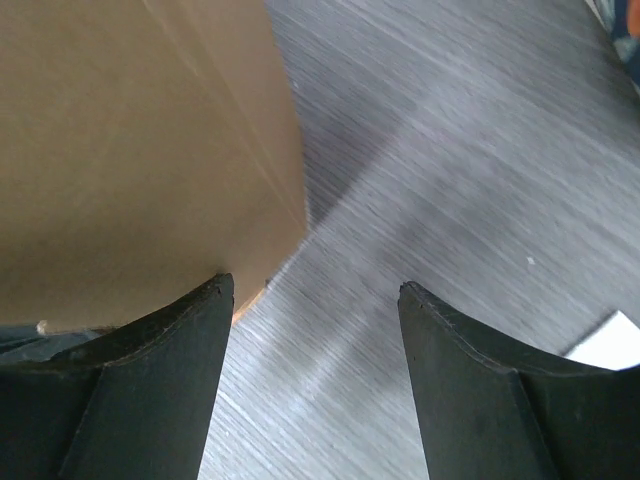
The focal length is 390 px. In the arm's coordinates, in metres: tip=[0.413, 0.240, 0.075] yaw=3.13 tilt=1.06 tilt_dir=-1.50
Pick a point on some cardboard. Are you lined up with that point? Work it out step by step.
Cardboard: pixel (130, 177)
Spot straight below the gripper: (330, 292)
Offset right in the picture ~ -0.027 m
Offset up in the picture ~ 0.019 m
Picture right, in the arm's axes = (cos(yaw), sin(yaw)) = (cos(3.13), sin(3.13)) = (-1.000, 0.012)
Picture up, in the arm's axes = (-sin(yaw), cos(yaw)) = (-0.012, -1.000)
Move = offset right * picture right + offset up * picture up = -0.027 * (-1.000, 0.012) + 0.019 * (-0.012, -1.000) = (0.027, -0.019) m
Target = tip + move = (0.413, 0.240) + (0.027, -0.019) = (0.440, 0.221) m
Length of the move = sqrt(0.027**2 + (-0.019)**2) = 0.033 m
Lined up (within 0.02 m)? 0.033 >= 0.02, so no
